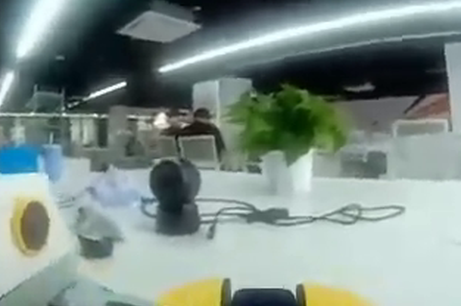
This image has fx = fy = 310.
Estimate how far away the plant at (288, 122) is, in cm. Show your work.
Actual size: about 28.4 cm
Edges: (240, 137), (335, 108)
Apparent size = sqrt((335 - 240)^2 + (137 - 108)^2) = 99 px
Depth = focal length * actual size / apparent size = 310 * 28.4 / 99 = 88.9 cm
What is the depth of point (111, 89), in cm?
511.5
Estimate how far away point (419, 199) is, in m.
0.763
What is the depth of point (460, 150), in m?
1.195
